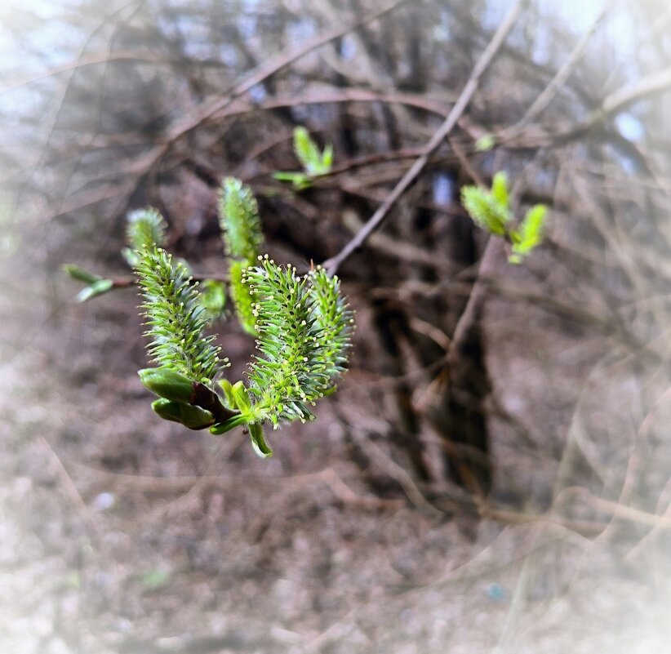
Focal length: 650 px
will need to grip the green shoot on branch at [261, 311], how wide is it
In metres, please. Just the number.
0.070
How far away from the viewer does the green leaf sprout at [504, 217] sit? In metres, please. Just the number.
0.298
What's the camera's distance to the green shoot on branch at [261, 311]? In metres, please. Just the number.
0.178
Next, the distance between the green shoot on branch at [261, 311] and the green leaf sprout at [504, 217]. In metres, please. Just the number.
0.161
